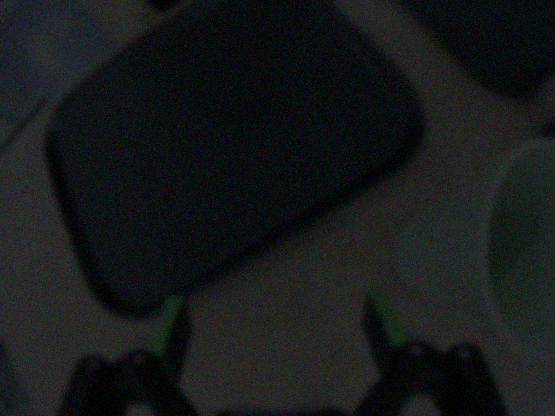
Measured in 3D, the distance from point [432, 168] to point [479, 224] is 172mm.
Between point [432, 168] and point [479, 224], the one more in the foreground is point [479, 224].
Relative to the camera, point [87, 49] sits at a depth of 1309mm.
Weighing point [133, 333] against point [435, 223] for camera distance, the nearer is point [435, 223].
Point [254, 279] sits 251mm from the camera.
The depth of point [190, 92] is 274mm.
